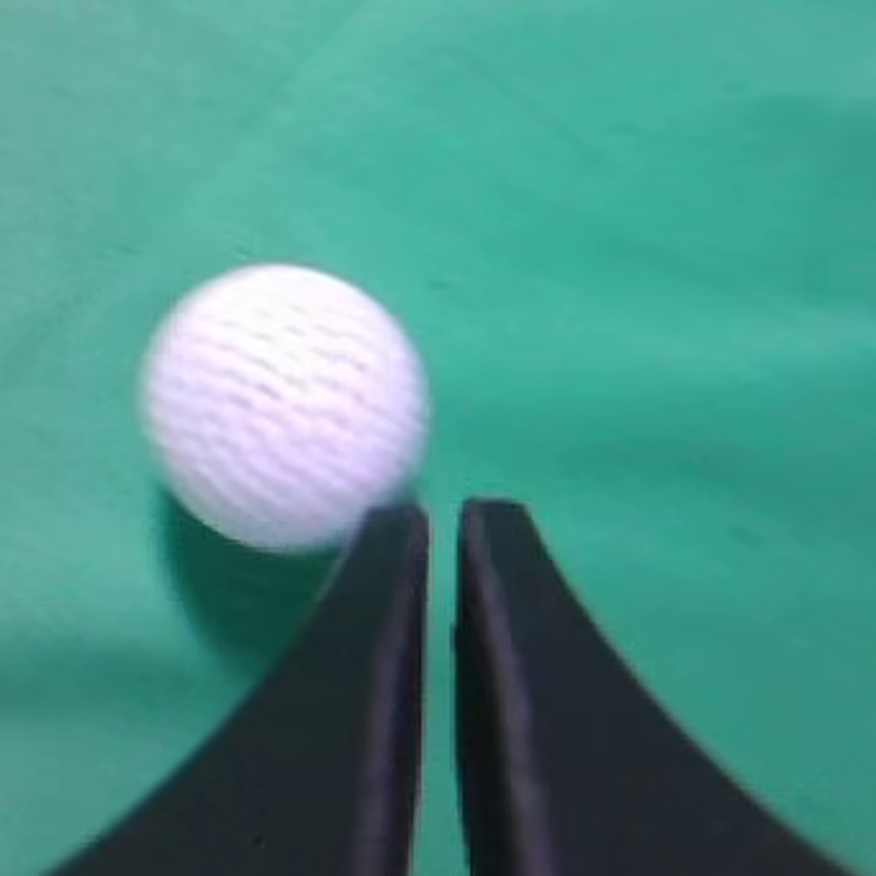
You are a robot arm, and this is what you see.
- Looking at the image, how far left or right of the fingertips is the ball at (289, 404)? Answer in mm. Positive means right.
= -21
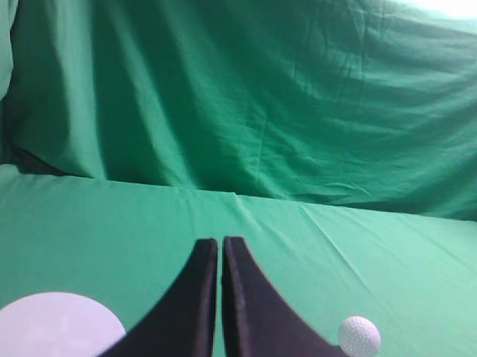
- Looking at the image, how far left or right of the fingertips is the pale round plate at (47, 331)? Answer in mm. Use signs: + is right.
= -150
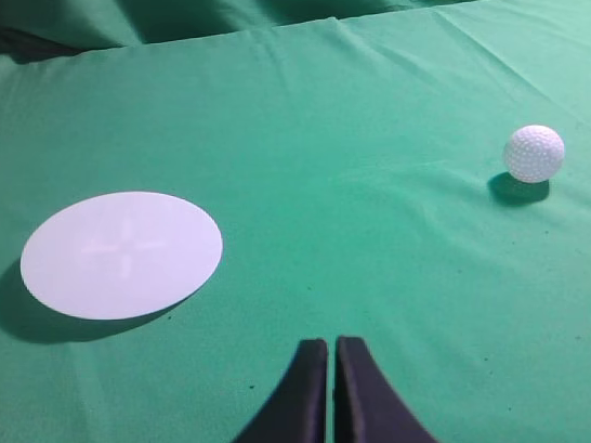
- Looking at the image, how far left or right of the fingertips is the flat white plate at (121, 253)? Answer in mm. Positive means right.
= -131
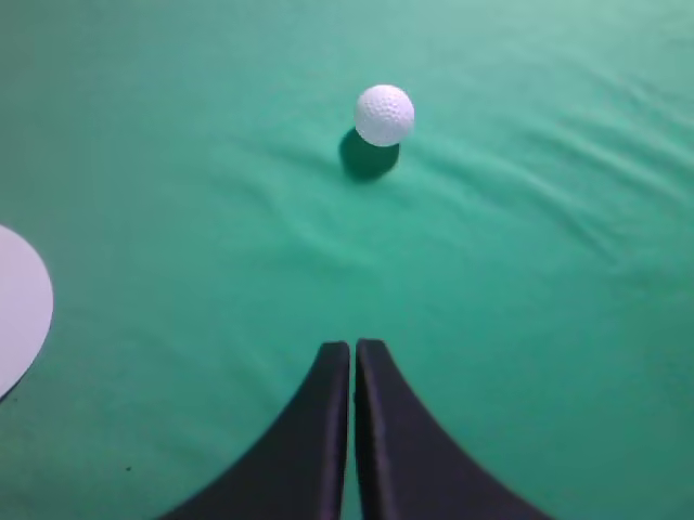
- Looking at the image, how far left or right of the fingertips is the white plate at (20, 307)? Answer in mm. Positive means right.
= -184
